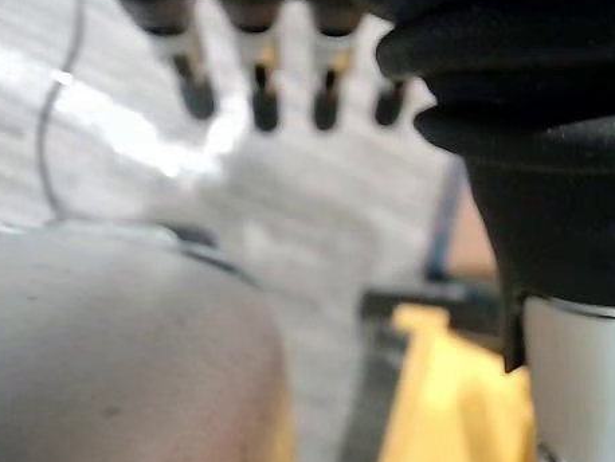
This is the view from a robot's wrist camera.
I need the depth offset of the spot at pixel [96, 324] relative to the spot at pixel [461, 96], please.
My estimate is 3.6 centimeters.
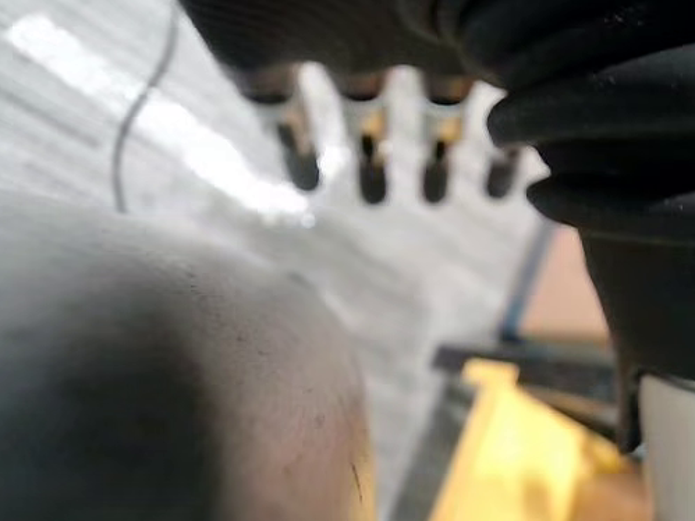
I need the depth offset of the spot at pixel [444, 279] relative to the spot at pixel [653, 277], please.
My estimate is 63.2 centimeters.
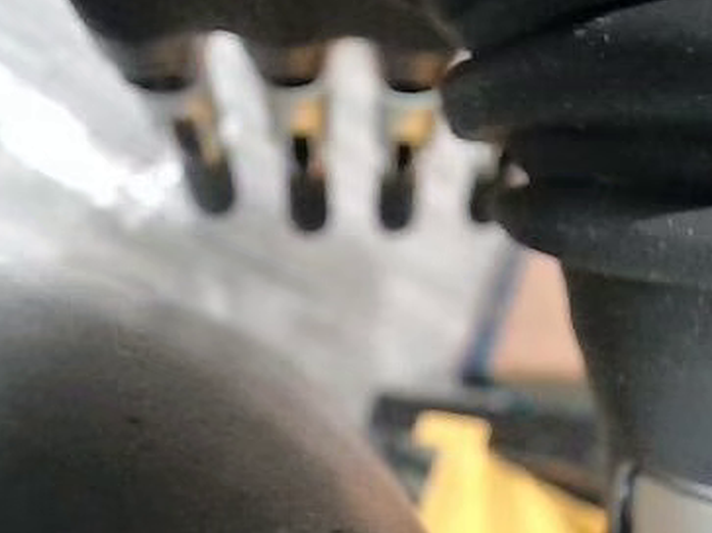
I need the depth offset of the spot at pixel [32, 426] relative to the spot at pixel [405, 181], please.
My estimate is -10.5 centimeters.
